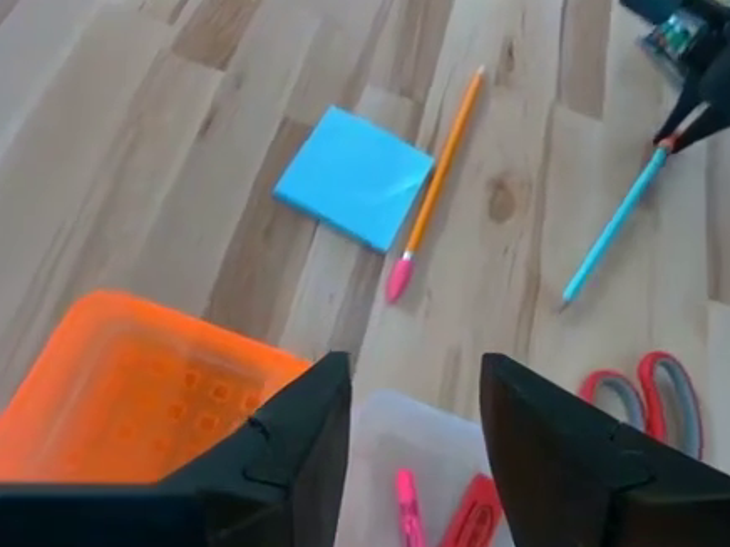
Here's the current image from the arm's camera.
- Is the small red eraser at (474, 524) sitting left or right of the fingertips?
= right
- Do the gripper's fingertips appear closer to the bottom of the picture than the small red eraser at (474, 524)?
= no
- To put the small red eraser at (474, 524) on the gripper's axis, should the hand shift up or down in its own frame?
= down
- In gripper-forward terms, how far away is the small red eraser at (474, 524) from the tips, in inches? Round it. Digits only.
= 5
